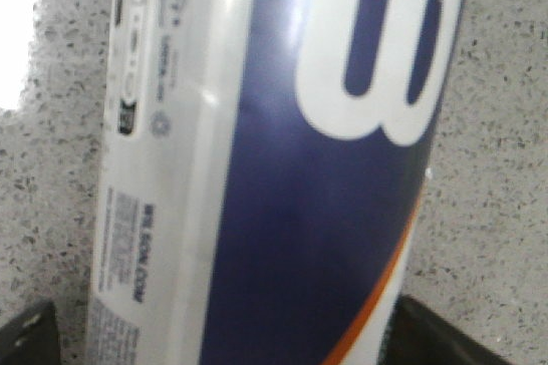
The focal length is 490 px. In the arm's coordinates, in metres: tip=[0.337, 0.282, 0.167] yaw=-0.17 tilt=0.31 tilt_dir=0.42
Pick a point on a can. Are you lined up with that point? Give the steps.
Can: at (272, 97)
Going straight down, the gripper lands at: (236, 337)
Offset right in the picture ~ -0.002 m
Offset up in the picture ~ 0.054 m
Picture right, in the arm's axes = (cos(yaw), sin(yaw)) = (cos(-0.17), sin(-0.17)) = (0.986, -0.169)
Picture up, in the arm's axes = (-sin(yaw), cos(yaw)) = (0.169, 0.986)
Move = offset right * picture right + offset up * picture up = -0.002 * (0.986, -0.169) + 0.054 * (0.169, 0.986) = (0.007, 0.054) m
Goal = tip + move = (0.337, 0.282) + (0.007, 0.054) = (0.344, 0.336) m
Length of the move = sqrt(0.007**2 + 0.054**2) = 0.054 m
Lined up (within 0.02 m)? 0.054 >= 0.02, so no
